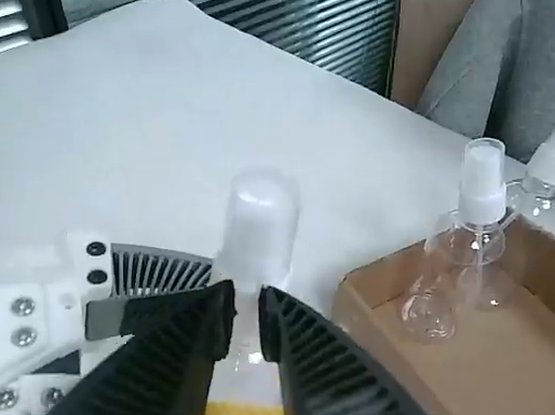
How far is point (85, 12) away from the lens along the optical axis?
665 millimetres

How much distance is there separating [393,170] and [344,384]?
0.419 m

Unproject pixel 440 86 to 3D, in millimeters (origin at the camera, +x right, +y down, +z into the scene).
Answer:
(183, -136, 560)

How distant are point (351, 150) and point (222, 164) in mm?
139

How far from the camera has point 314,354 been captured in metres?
0.104

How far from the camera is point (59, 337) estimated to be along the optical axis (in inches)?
5.43

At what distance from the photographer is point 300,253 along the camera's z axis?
0.397 meters

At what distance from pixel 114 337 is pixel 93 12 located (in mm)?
638

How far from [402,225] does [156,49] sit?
370 millimetres

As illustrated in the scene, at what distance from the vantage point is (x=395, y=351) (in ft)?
1.004

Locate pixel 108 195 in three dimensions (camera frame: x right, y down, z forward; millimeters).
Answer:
(-144, -10, 413)

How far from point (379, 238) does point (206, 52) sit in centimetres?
33.2

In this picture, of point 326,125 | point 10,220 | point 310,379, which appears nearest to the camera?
point 310,379

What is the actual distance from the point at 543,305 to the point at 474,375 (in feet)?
0.312

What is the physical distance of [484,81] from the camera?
1.714ft

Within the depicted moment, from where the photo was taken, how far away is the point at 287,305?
0.126m

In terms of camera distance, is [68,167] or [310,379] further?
[68,167]

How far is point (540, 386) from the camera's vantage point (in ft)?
1.098

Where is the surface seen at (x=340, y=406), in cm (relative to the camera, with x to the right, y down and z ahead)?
(1.1, 3.6, 8.7)

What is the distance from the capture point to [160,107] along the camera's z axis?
511 mm

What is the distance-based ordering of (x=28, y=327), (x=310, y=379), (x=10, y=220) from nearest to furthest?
1. (x=310, y=379)
2. (x=28, y=327)
3. (x=10, y=220)

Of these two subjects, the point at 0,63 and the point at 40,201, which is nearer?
the point at 40,201
